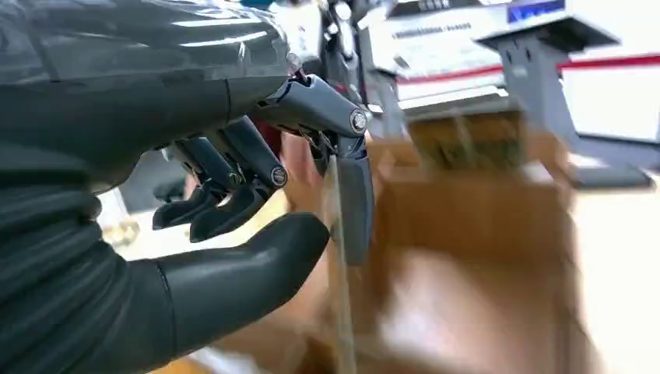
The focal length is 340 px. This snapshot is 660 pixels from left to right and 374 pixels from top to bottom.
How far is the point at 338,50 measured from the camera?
211.6 centimetres

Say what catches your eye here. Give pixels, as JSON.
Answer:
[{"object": "thin brown box wall", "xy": [467, 211]}]

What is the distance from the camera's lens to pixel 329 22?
2076 mm

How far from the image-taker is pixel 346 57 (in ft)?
6.94
